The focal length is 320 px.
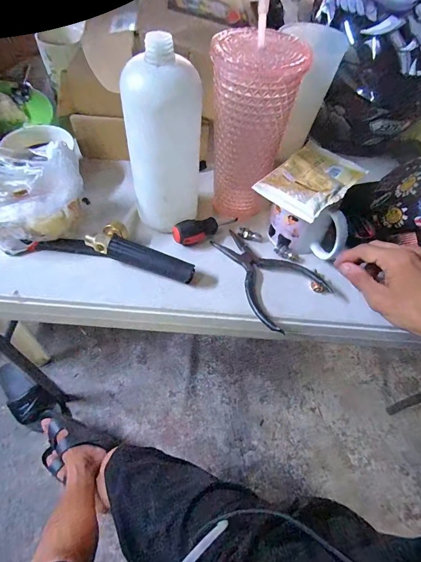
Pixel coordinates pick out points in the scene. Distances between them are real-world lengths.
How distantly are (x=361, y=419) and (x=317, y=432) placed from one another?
6.03 inches

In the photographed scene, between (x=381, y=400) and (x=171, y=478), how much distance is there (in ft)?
2.736

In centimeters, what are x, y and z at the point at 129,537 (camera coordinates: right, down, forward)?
(-11.4, 35.8, 44.9)

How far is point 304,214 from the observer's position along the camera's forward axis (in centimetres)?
34.7

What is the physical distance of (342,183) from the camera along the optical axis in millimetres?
375

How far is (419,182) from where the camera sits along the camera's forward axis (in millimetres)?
422

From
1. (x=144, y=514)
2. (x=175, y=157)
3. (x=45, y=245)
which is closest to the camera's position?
(x=175, y=157)

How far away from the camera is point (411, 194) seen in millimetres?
426

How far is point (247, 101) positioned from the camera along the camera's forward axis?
1.087 ft

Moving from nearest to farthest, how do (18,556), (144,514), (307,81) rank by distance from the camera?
(144,514), (307,81), (18,556)

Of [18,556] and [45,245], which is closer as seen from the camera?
[45,245]

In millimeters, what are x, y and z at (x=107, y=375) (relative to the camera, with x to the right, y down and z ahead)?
(-329, 304, 1030)

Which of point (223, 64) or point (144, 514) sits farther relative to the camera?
point (144, 514)

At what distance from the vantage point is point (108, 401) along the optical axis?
999mm

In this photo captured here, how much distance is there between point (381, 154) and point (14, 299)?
0.591 meters

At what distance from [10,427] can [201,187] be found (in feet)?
3.077

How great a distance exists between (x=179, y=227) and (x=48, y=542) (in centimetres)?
53.4

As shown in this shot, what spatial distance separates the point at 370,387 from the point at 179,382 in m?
0.628

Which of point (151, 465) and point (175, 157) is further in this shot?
point (151, 465)

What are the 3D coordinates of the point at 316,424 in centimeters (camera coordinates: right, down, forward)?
(32.9, 44.6, 99.5)

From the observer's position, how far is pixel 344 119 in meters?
0.524

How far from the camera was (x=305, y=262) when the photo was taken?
43.7 centimetres

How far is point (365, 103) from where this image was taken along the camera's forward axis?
49.2 centimetres
